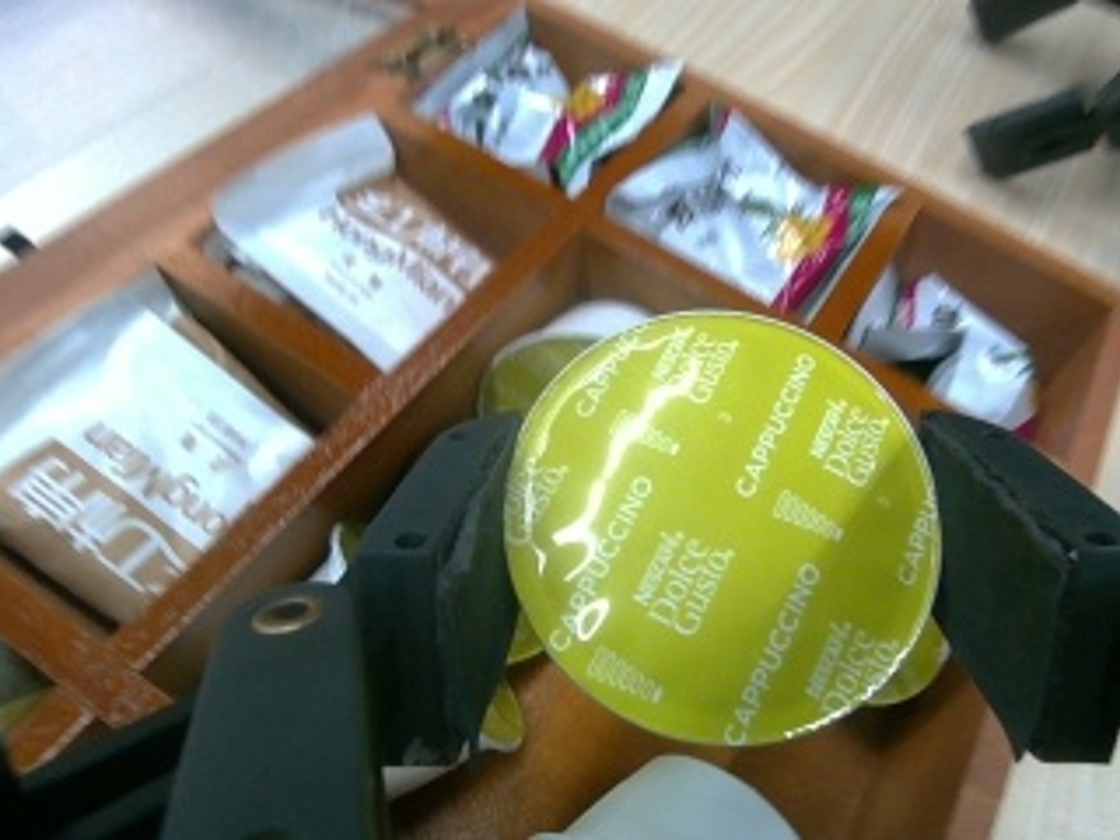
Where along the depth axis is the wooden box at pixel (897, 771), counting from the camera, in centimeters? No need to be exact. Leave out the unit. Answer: 15
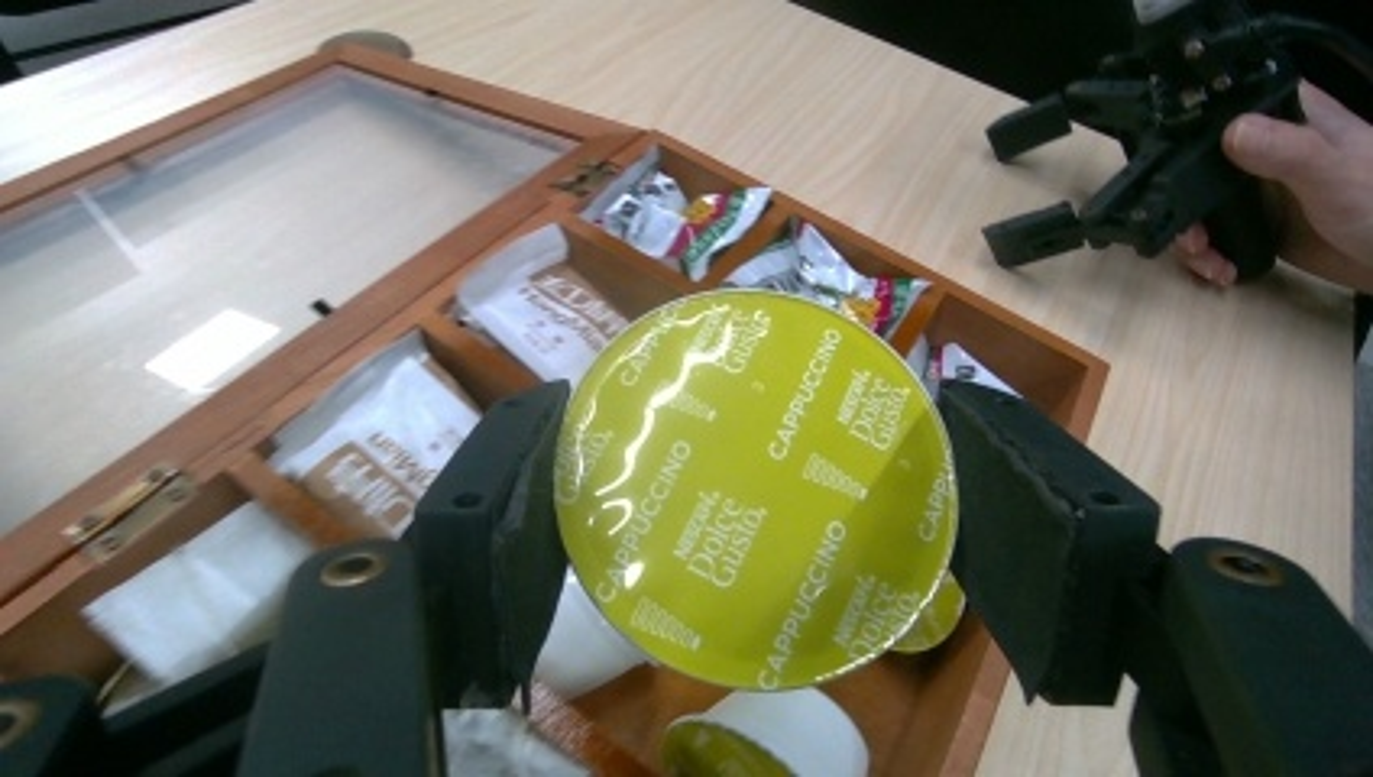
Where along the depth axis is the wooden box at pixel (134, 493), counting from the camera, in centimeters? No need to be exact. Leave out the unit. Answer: 17
